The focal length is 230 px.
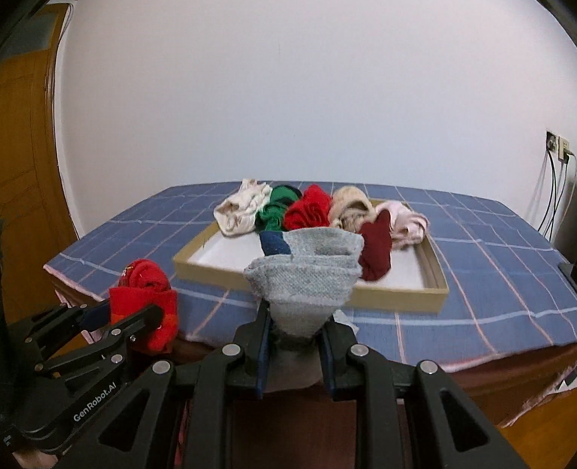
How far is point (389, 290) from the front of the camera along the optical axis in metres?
0.166

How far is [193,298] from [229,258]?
7.3cm

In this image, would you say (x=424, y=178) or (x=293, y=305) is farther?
(x=424, y=178)

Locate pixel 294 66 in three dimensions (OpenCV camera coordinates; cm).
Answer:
(1.3, -39.7, 44.4)

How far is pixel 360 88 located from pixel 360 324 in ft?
1.638

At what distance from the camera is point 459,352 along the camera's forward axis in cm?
11.9

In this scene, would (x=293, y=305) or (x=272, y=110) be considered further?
(x=272, y=110)

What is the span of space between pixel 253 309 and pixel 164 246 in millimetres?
196

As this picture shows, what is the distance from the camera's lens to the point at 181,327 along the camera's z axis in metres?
0.172

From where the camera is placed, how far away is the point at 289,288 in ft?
0.300

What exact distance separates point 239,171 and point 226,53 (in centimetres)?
33.9

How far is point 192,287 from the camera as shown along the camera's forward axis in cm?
22.2

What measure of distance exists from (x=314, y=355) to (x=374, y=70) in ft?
1.853

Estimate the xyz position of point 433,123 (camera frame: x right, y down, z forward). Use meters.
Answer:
(0.343, -0.269, 0.428)

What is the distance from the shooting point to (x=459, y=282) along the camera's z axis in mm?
189

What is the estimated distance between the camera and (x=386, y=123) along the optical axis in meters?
0.462

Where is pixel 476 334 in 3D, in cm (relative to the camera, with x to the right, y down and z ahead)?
(15.4, 7.8, 12.9)

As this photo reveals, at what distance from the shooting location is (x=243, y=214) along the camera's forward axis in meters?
0.314

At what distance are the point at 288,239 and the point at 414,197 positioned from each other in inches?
16.94

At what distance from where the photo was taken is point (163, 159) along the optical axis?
0.635 metres

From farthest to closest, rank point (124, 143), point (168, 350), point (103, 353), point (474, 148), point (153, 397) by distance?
point (124, 143)
point (474, 148)
point (168, 350)
point (103, 353)
point (153, 397)

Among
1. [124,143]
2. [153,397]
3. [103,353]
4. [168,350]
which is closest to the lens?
[153,397]

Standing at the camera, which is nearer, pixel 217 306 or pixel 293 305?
pixel 293 305
